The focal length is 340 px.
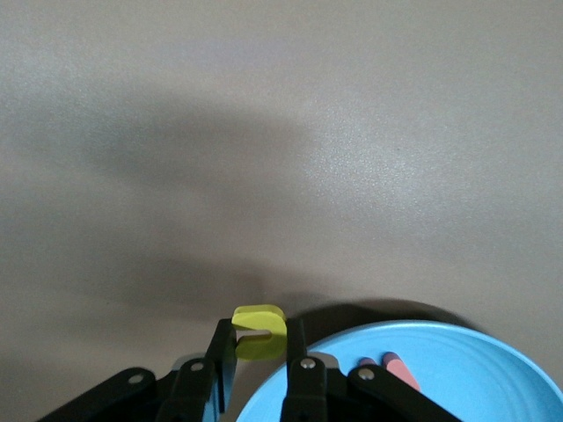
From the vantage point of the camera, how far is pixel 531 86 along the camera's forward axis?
175mm

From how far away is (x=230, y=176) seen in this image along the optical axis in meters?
0.18

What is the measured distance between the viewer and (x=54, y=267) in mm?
186

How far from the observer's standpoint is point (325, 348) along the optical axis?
0.19 m

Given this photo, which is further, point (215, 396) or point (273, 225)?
point (273, 225)

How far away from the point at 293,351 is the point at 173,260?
91 millimetres

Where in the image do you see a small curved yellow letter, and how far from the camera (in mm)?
(276, 334), 146 mm

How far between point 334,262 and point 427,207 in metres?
0.06

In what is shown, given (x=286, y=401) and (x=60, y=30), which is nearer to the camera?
(x=286, y=401)

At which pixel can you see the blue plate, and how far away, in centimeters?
[441,377], 19.8 centimeters

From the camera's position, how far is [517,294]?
195 mm

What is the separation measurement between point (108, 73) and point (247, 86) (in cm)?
7.0

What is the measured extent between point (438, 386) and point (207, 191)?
17.6 cm

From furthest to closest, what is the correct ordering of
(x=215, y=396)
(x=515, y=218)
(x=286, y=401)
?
1. (x=515, y=218)
2. (x=215, y=396)
3. (x=286, y=401)

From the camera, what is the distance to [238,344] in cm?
14.7

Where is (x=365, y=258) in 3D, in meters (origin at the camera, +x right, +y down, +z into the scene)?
(0.046, 0.026, 0.189)

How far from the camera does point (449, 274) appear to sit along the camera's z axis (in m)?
0.19

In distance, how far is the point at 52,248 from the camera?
18.4 centimetres

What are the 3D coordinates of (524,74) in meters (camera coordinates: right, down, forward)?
(0.124, -0.071, 0.174)

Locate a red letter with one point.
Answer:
[402, 371]
